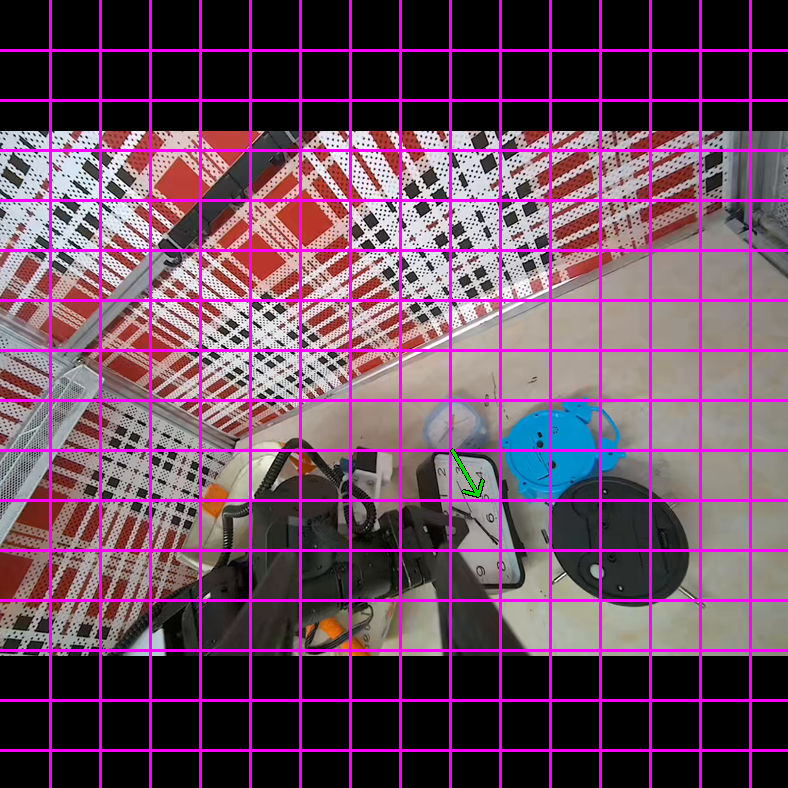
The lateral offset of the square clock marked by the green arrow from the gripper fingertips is 6.4 inches to the right.
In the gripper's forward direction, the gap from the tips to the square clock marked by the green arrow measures 11.9 inches.
